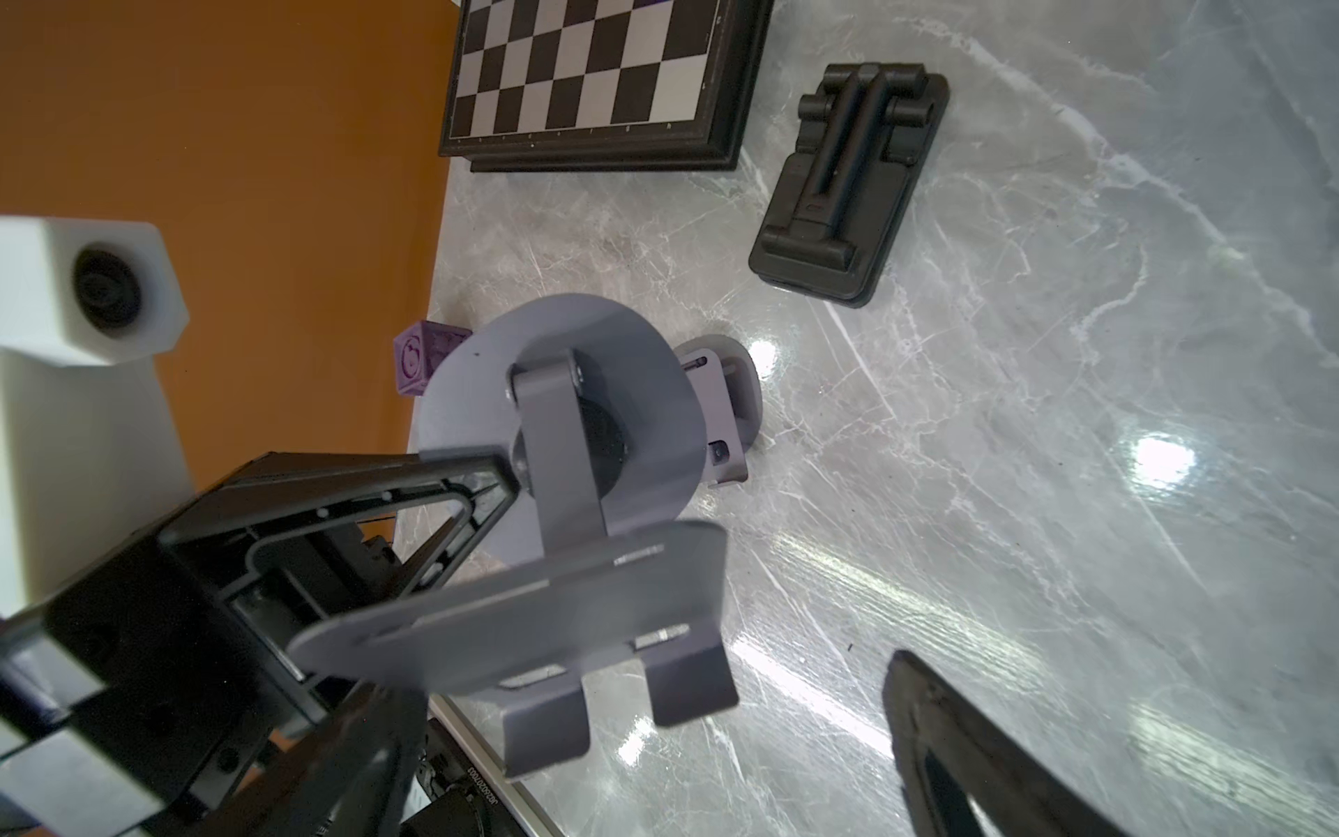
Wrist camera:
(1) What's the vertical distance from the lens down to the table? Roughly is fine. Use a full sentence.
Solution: The lens's height over the table is 285 millimetres.
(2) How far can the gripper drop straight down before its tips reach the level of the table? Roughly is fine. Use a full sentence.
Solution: The fingertips are 206 millimetres off the table.
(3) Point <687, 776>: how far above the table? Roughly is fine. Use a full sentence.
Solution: Relative to the table, the height of point <687, 776> is 0 millimetres.
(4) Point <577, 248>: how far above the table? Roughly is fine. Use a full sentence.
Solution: Relative to the table, the height of point <577, 248> is 0 millimetres.
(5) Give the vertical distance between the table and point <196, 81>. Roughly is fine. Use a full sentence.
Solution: Relative to the table, the height of point <196, 81> is 193 millimetres.
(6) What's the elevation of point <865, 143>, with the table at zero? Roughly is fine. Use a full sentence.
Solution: Measured up from the table, point <865, 143> is at 26 millimetres.
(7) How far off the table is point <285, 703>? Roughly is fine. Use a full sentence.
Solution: Relative to the table, the height of point <285, 703> is 236 millimetres.
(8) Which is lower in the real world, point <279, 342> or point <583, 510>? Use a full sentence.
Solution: Of point <279, 342> and point <583, 510>, point <279, 342> is lower.
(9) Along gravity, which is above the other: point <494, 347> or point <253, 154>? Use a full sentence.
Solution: The one that's higher is point <494, 347>.
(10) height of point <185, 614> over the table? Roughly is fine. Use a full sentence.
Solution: Point <185, 614> is 257 millimetres above the table.
